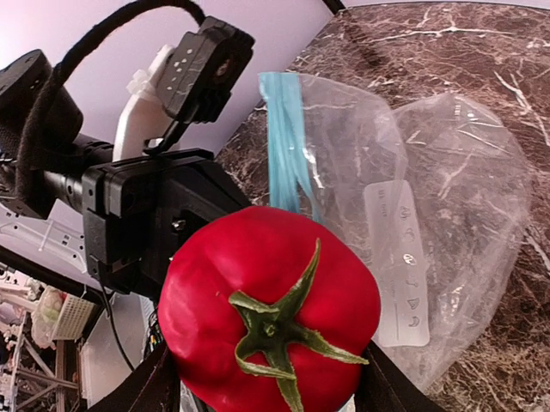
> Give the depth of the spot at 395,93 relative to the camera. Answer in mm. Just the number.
366
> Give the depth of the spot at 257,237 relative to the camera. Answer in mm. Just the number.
86
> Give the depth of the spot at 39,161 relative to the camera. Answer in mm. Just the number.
143
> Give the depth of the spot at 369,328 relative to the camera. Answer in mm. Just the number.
83
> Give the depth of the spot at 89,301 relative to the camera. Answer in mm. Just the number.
739
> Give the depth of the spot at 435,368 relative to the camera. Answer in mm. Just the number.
192
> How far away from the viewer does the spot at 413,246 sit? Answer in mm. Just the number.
260
